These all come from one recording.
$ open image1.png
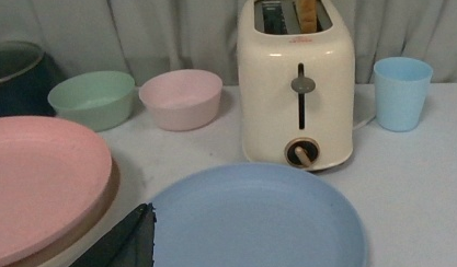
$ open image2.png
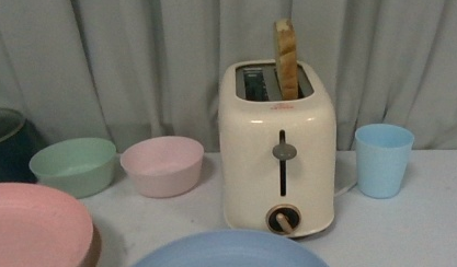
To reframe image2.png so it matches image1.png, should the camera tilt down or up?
down
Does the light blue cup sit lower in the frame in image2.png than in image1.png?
yes
